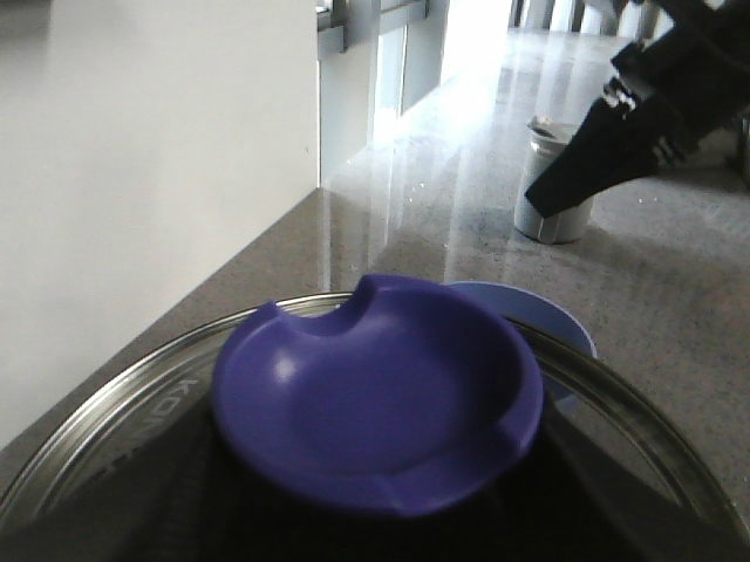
Q: Distance between end-effector fingertips and the lid at (x=375, y=398), in mm?
A: 11 mm, roughly.
